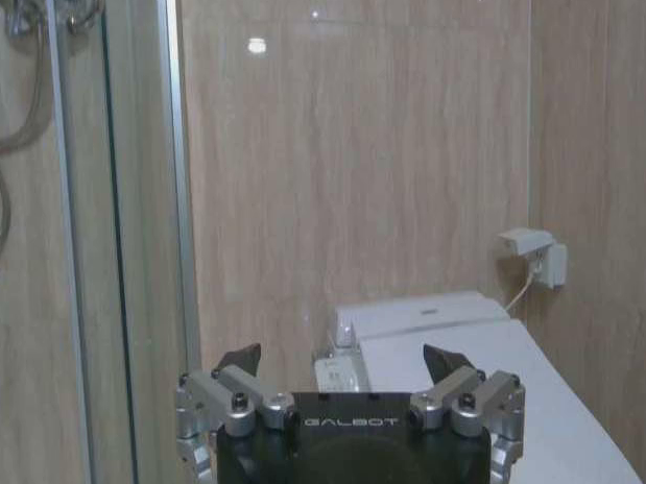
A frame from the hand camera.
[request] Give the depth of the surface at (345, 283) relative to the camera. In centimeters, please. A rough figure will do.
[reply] Maybe 104 cm.
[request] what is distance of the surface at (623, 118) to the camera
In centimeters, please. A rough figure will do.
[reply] The depth is 82 cm.
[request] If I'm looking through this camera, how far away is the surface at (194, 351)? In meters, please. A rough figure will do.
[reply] Estimated at 0.96 m.
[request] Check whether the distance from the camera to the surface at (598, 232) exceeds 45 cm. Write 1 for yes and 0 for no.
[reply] 1
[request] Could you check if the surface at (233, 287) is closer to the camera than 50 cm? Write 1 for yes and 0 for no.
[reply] 0
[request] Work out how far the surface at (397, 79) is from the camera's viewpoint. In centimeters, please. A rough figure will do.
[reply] That's 103 cm.
